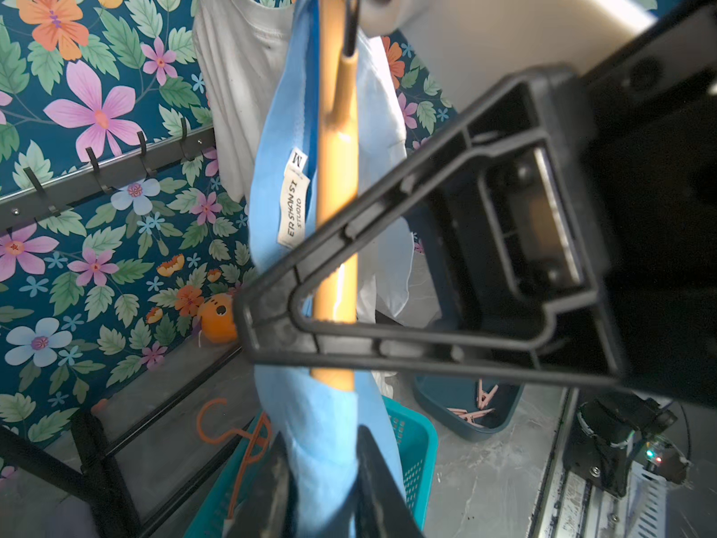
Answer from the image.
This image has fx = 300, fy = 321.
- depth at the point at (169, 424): 21 in.
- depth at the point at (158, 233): 22 in.
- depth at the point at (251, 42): 14 in.
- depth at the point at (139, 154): 18 in.
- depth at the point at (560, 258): 3 in.
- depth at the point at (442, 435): 22 in.
